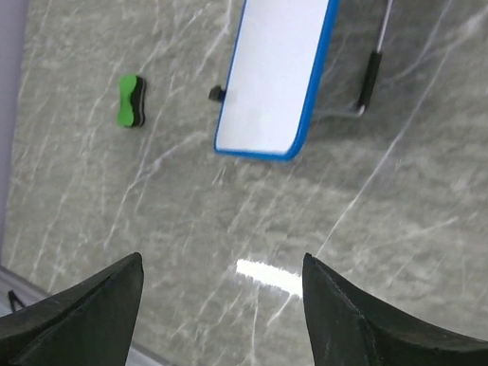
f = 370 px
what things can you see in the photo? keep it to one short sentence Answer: there's a blue-edged white board, a green and black eraser-like object, a dark marker-like stick and some black gripper fingers on a grey marbled surface.
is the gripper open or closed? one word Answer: open
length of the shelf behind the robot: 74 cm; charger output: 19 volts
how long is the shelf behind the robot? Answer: 74 cm
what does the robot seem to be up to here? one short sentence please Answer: it looks like it's getting ready to pick up or use something around a small whiteboard, maybe to wipe it or write on it.
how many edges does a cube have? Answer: 12 edges
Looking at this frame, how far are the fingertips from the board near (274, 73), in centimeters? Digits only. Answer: 20.3
